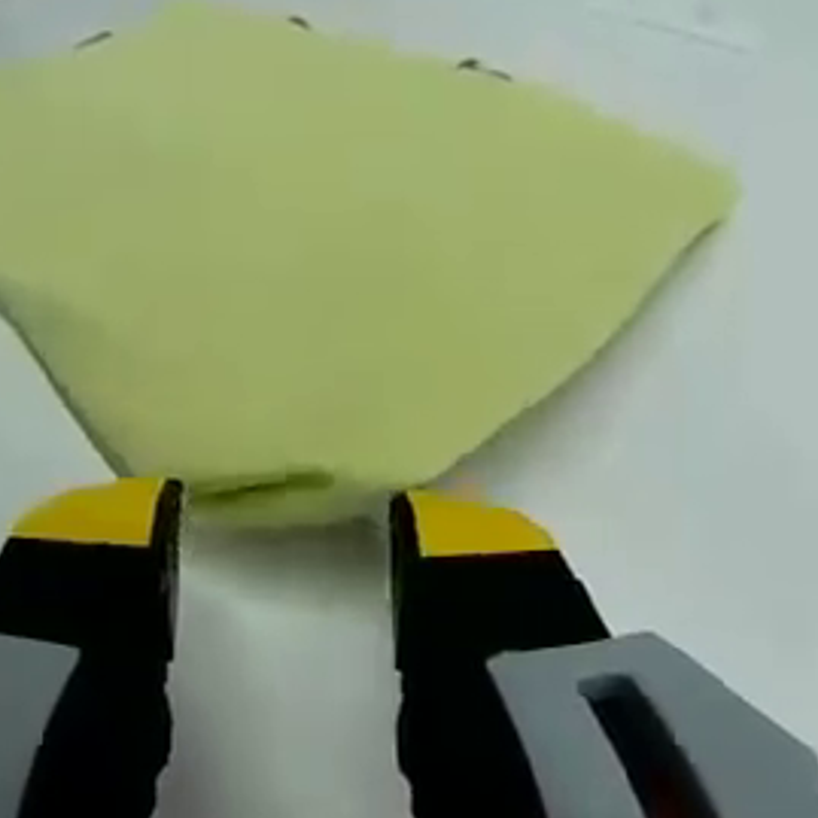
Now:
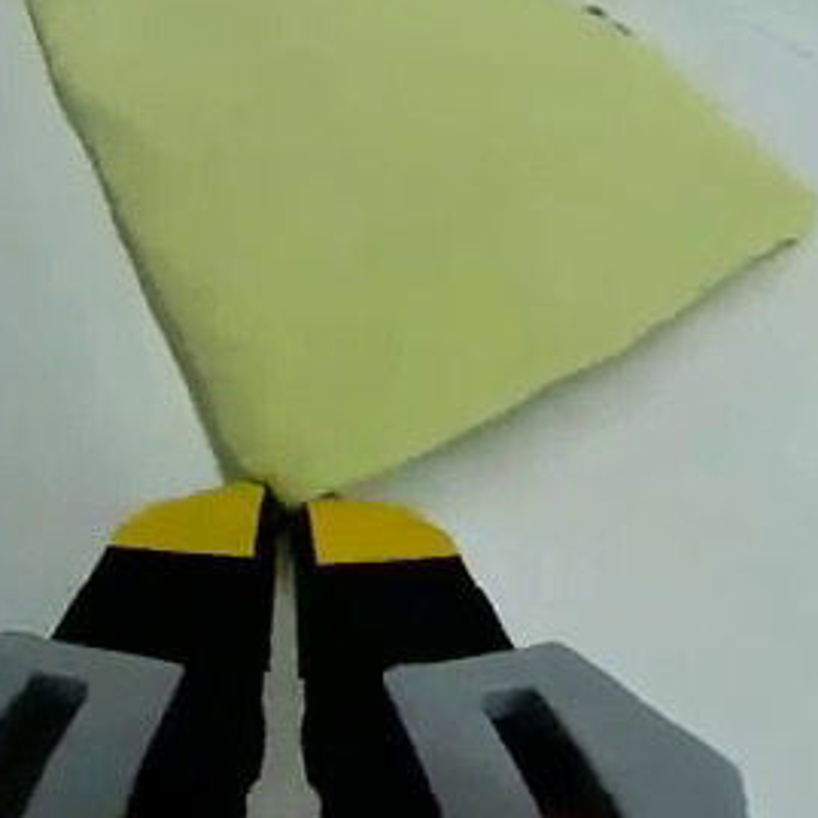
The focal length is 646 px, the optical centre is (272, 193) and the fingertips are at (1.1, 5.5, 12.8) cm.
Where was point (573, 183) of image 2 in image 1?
[475, 246]
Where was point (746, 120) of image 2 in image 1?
[640, 120]
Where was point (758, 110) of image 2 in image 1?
[650, 107]
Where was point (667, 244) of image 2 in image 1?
[585, 272]
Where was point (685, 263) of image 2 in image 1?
[608, 283]
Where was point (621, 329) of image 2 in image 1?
[564, 360]
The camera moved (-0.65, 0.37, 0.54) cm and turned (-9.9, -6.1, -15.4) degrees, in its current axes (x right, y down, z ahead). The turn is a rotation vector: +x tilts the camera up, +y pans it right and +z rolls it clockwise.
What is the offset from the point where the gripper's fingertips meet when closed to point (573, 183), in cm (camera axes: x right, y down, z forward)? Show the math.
In image 1: (475, 246)
Lens distortion: too large to triangulate
Estimated depth: about 17.4 cm
Right of the camera: about 8.8 cm
Down from the camera: about -0.3 cm
Offset = (right, down, depth) - fingertips = (8.8, -0.3, 17.4) - (1.1, 5.5, 12.8) = (7.7, -5.8, 4.6) cm
Would closing now pinch that exact spot? no
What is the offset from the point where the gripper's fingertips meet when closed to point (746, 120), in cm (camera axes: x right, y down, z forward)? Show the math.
In image 1: (640, 120)
Lens distortion: too large to triangulate
Estimated depth: about 20.5 cm
Right of the camera: about 18.9 cm
Down from the camera: about -2.9 cm
Offset = (right, down, depth) - fingertips = (18.9, -2.9, 20.5) - (1.1, 5.5, 12.8) = (17.8, -8.4, 7.7) cm
Would closing now pinch that exact spot? no
